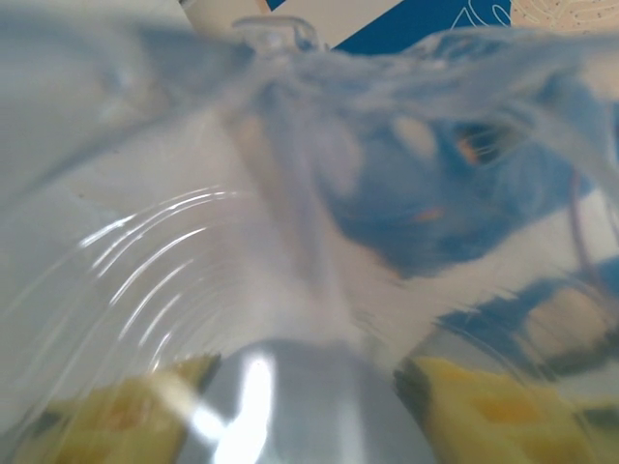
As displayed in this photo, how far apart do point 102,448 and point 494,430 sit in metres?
0.062

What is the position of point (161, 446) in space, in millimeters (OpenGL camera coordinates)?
(-22, -32, -56)

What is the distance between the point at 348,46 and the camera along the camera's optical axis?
0.650m

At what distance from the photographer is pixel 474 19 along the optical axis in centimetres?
58.6

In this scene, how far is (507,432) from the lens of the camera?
0.188 ft

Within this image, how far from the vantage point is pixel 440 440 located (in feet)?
0.219

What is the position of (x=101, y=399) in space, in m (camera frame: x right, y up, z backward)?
(-0.040, -0.032, -0.073)

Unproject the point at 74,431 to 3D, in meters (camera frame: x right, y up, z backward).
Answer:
(-0.038, -0.032, -0.060)

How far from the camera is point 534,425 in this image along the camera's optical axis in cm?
6.2

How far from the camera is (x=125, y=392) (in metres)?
0.075

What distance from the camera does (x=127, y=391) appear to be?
2.97 inches

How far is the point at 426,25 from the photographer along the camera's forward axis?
1.994ft

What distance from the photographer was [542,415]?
0.064m
